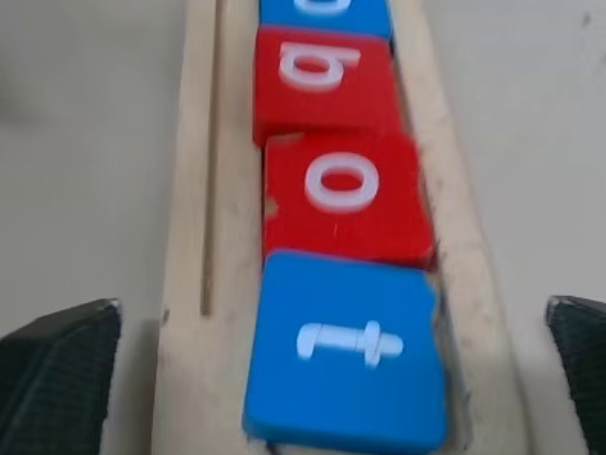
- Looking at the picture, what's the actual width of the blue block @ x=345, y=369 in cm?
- 2.9 cm
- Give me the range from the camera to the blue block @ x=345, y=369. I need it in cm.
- 9.1 cm
